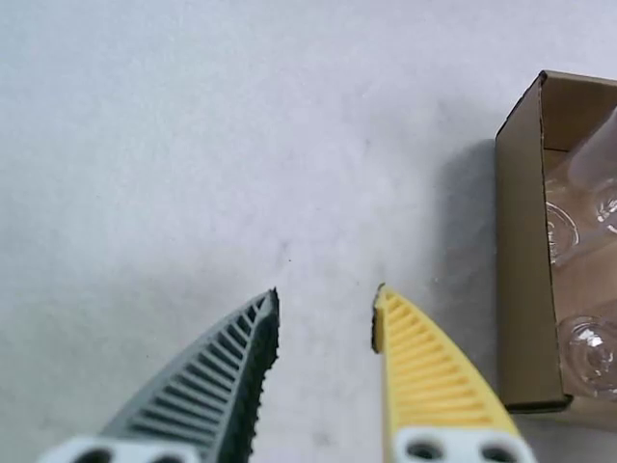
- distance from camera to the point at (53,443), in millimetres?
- Close to 177 millimetres.
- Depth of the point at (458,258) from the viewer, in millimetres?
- It's roughly 226 millimetres from the lens.
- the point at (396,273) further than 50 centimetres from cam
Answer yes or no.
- No.
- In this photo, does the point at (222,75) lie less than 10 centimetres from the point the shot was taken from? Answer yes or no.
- No.
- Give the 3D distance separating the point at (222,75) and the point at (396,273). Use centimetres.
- My estimate is 16.3 centimetres.
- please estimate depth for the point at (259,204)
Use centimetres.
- Estimated at 23.3 centimetres.
